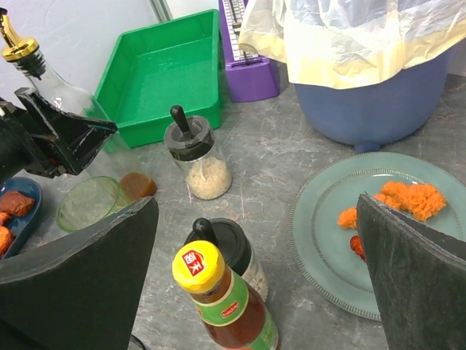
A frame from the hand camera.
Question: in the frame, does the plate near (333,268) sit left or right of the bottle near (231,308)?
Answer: right

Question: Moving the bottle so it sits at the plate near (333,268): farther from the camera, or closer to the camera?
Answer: farther

